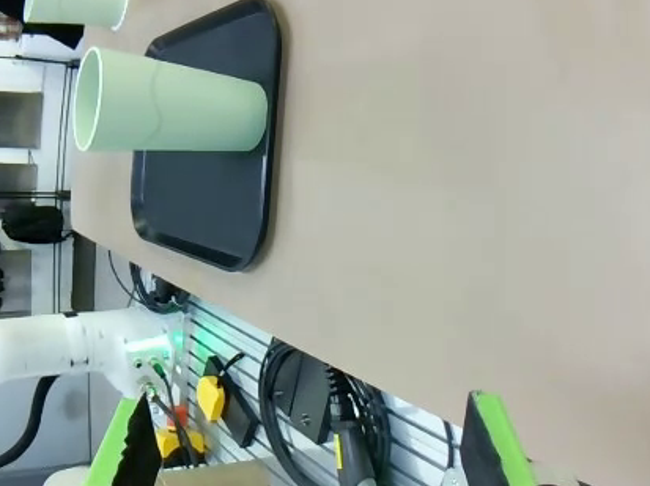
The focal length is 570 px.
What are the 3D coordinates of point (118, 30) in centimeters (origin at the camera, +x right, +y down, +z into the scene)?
(-33.7, -35.4, 85.6)

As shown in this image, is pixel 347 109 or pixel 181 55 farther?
pixel 181 55

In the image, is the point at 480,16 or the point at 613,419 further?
the point at 480,16

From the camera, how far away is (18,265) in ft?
12.88

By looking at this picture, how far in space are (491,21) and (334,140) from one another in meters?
0.16

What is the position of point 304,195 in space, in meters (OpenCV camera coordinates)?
(-0.017, -0.039, 0.466)

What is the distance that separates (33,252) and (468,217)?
4324 millimetres

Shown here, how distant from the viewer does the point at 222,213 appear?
57.1 cm

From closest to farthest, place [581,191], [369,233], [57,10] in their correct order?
[581,191] < [369,233] < [57,10]

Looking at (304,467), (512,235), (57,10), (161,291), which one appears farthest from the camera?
(161,291)

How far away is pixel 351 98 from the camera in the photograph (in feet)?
1.38

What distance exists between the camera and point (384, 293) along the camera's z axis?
1.292 ft

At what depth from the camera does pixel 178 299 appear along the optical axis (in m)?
0.96

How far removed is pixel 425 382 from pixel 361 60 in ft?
0.77

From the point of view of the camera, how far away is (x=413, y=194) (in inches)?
14.69

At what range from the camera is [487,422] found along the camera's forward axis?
0.12 m

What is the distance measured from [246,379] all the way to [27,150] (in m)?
3.77

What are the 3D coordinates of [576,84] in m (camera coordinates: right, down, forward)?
(0.136, -0.085, 0.278)

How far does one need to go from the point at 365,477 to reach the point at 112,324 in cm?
58.4

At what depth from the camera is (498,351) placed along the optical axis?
0.32 metres

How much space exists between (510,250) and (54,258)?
438.0 cm

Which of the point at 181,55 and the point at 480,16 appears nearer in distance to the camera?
the point at 480,16

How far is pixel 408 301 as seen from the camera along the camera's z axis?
377mm
